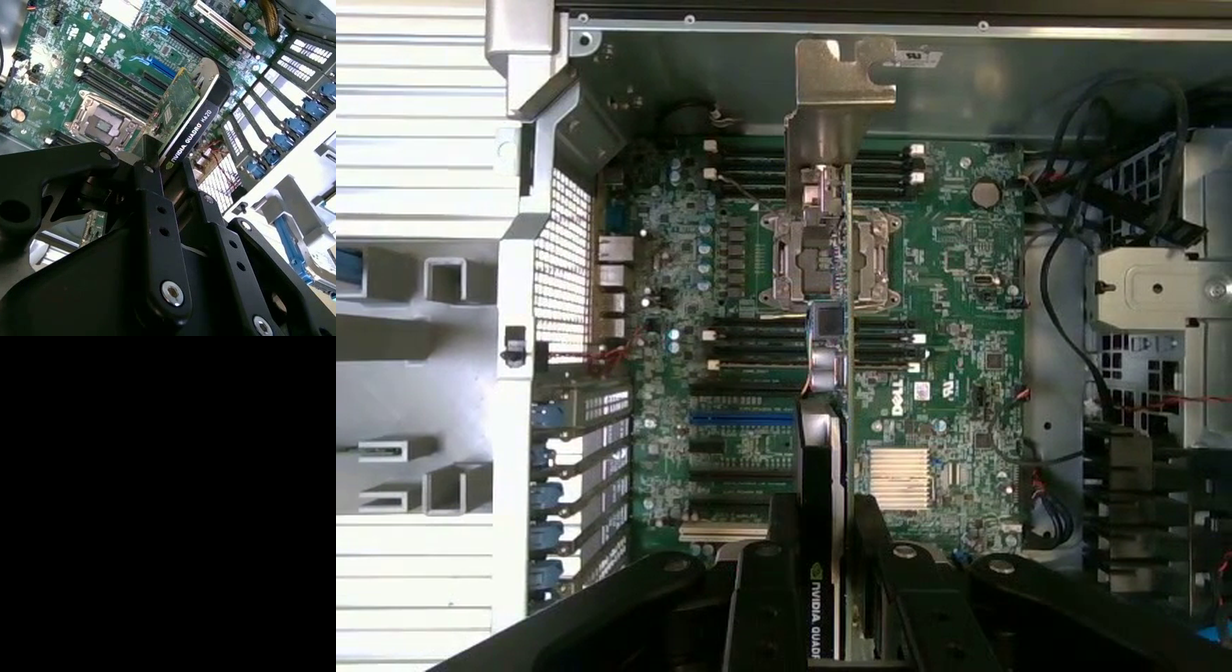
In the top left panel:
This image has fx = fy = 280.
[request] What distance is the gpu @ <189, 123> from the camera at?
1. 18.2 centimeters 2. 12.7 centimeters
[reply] 2
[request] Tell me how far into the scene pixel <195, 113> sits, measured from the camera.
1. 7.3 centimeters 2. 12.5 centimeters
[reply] 2
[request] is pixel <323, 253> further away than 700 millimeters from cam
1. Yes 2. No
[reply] 2
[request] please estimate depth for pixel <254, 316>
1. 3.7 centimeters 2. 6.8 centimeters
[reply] 2
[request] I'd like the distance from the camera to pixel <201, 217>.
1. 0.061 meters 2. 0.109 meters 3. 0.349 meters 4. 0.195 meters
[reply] 2
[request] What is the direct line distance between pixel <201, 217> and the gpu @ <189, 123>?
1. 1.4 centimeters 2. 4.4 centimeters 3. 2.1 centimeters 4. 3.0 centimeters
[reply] 2
